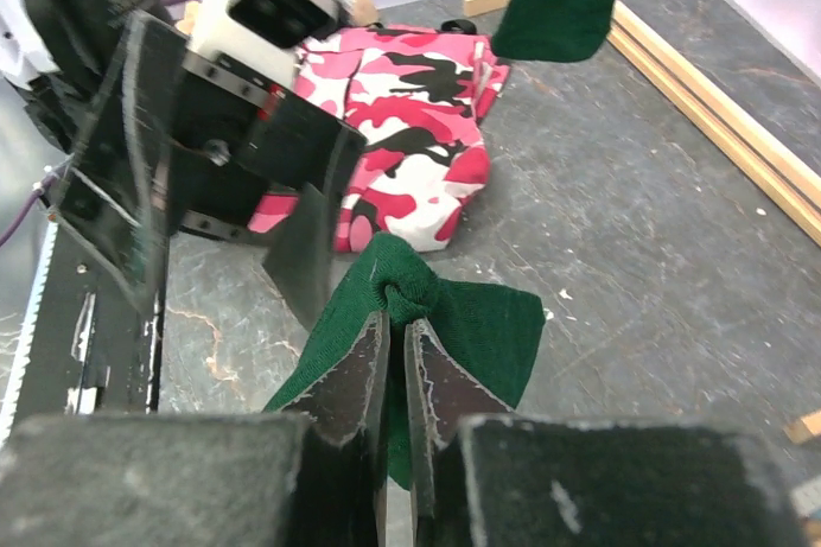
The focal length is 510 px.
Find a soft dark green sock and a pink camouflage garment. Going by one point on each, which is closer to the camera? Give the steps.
Soft dark green sock: at (559, 12), depth ~ 31.9 cm
Pink camouflage garment: at (408, 81), depth ~ 55.0 cm
Compare the depths: 31.9 < 55.0
Closer to the camera: soft dark green sock
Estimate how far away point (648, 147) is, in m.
0.52
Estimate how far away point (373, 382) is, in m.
0.09
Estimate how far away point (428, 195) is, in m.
0.47
